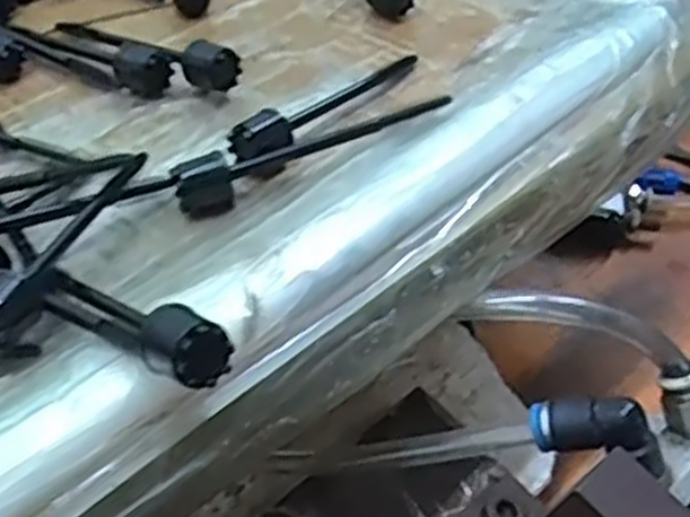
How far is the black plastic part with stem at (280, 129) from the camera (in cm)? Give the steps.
Edges: (254, 175), (414, 55)
Real size ≈ 6.5 cm
Size in the image = √((414 − 254)² + (175 − 55)²) = 200 px
Focal length ≈ 890 px
Distance from the camera = focal length × real size ÷ size in the image = 890 × 6.5 ÷ 200 = 28.9 cm
